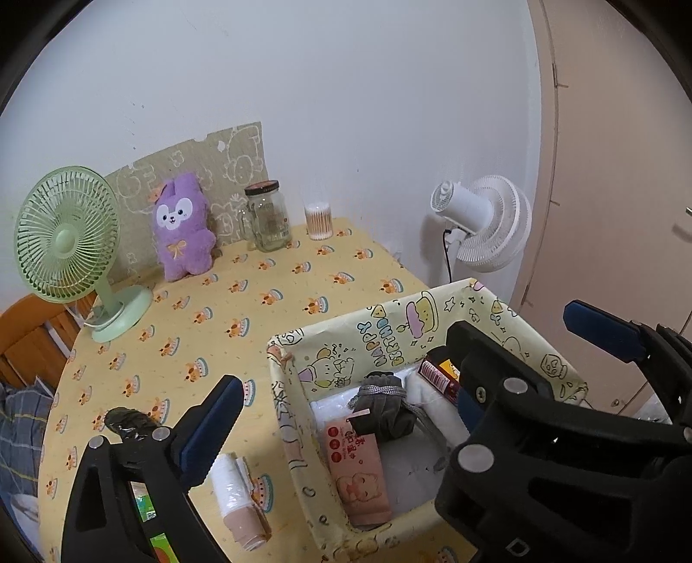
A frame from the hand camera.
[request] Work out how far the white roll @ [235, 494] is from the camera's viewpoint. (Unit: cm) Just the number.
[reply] 16.3
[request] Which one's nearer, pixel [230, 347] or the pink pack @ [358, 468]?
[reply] pink pack @ [358, 468]
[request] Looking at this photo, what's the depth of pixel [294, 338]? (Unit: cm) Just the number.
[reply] 19.1
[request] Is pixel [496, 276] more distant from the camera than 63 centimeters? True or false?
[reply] True
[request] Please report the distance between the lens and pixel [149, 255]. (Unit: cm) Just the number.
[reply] 51.8
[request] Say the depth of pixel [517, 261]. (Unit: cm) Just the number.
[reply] 107.2
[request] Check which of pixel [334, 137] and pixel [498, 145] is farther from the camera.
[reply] pixel [498, 145]
